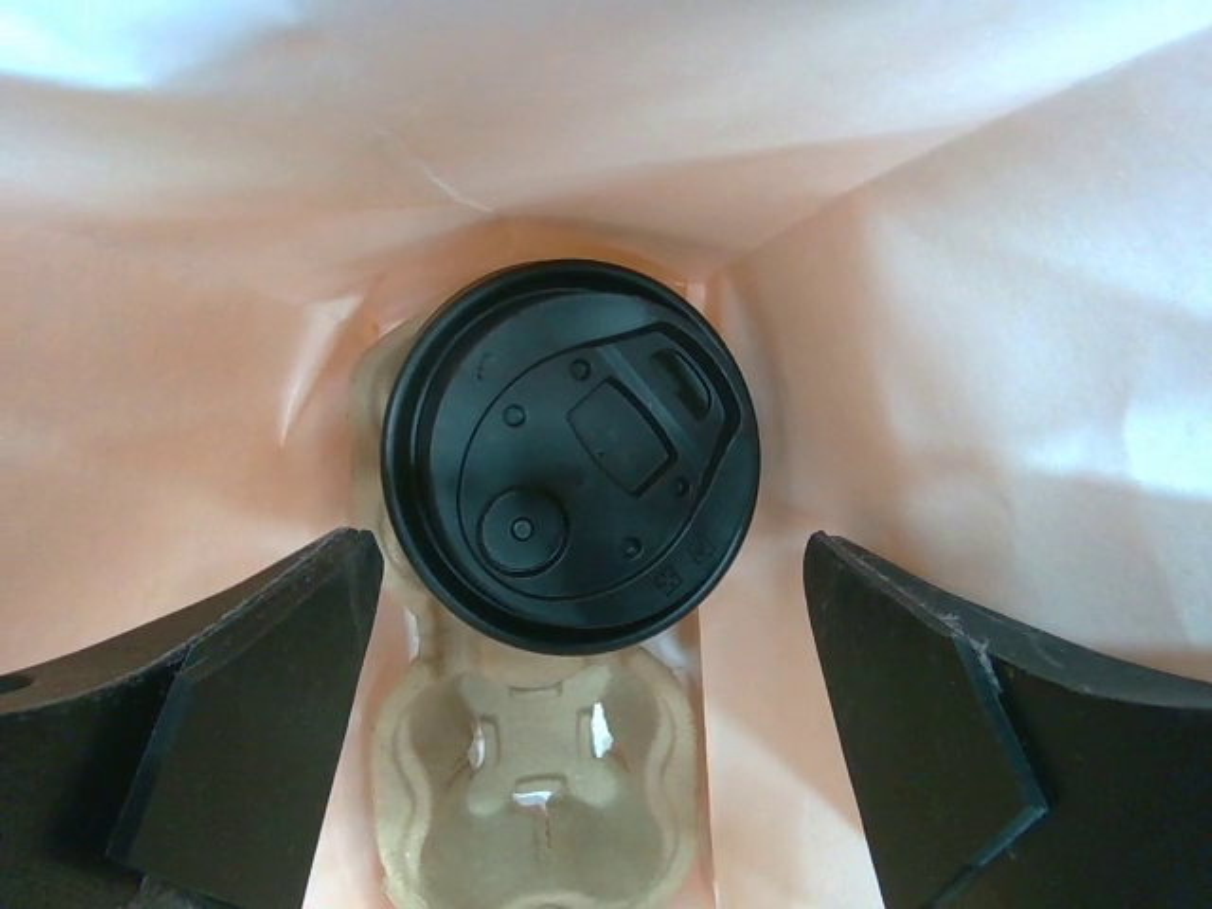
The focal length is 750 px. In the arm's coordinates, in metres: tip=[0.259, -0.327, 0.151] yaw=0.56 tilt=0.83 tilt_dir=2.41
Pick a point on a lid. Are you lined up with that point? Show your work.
Lid: at (570, 427)
Where the gripper would land if it went straight down: (600, 543)
Gap right in the image ≈ -0.006 m
Gap up in the image ≈ 0.024 m
Image right, in the arm's axes = (cos(yaw), sin(yaw)) = (cos(0.56), sin(0.56)) = (0.847, 0.531)
Image up, in the arm's axes = (-sin(yaw), cos(yaw)) = (-0.531, 0.847)
Move = gap right * image right + gap up * image up = -0.006 * (0.847, 0.531) + 0.024 * (-0.531, 0.847) = (-0.018, 0.017) m
Target = tip + move = (0.259, -0.327) + (-0.018, 0.017) = (0.241, -0.310) m
Length of the move = sqrt((-0.018)^2 + 0.017^2) = 0.025 m
Lined up (within 0.02 m)? 0.025 >= 0.02, so no
